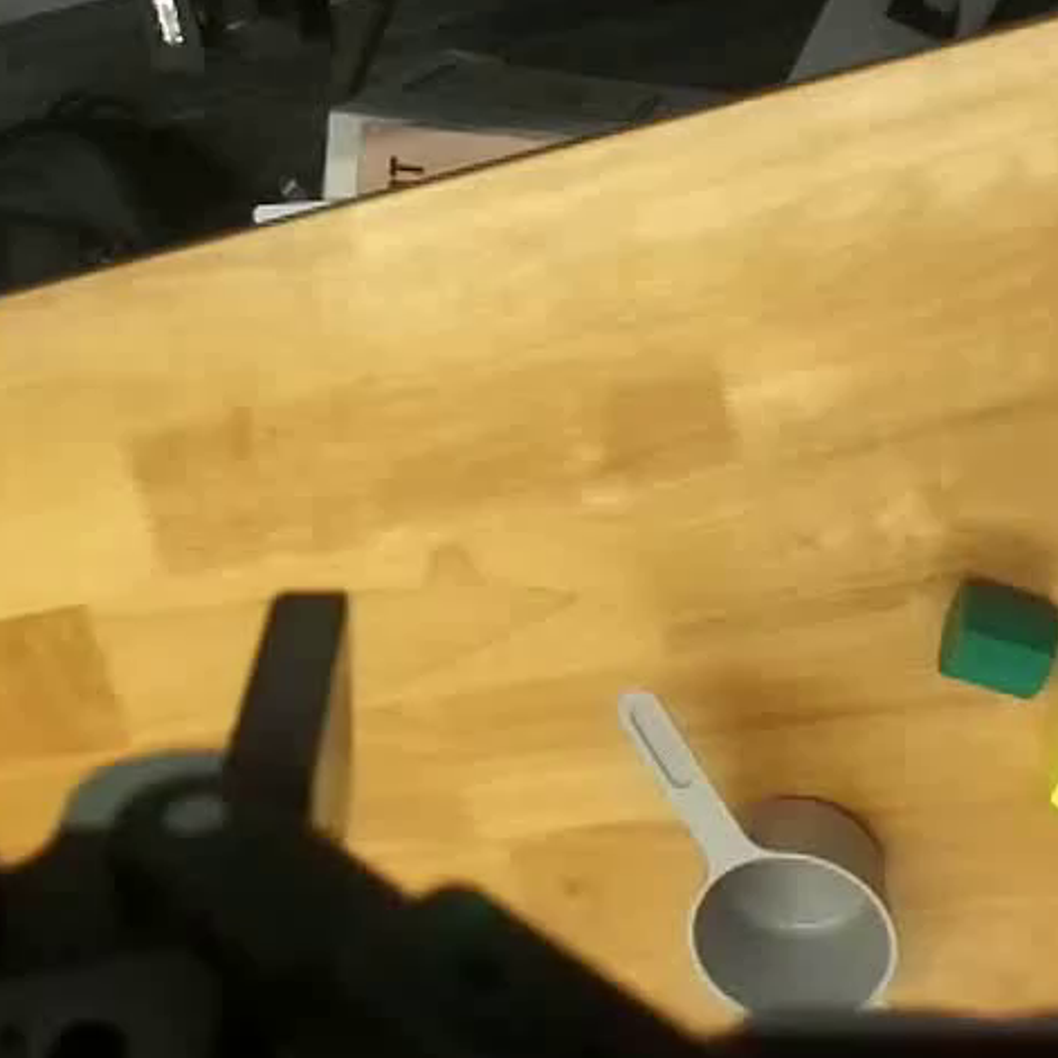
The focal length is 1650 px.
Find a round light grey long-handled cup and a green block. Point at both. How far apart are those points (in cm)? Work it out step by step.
Round light grey long-handled cup: pixel (789, 906), depth: about 73.9 cm
Green block: pixel (998, 625), depth: about 64.1 cm
Offset in the image plane: about 14.9 cm
Depth offset = 73.9 - 64.1 = 9.8 cm
Distance = sqrt(offset in the image plane^2 + depth offset^2) = sqrt(14.9^2 + 9.8^2) = 17.8 cm
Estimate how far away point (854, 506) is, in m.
0.672
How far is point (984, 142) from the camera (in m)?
0.611
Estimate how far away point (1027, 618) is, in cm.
64.4
